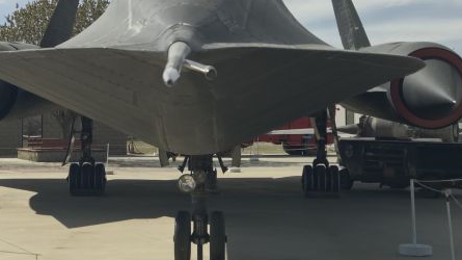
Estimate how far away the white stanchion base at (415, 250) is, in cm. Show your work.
Opposite edges: (398, 249), (432, 250)
Physical size: about 39.0 cm
Size in the image = sqrt((432 - 398)^2 + (250 - 249)^2) = 34 px
Focal length: about 790 px
Depth = focal length * physical size / size in the image = 790 * 39.0 / 34 = 906.2 cm
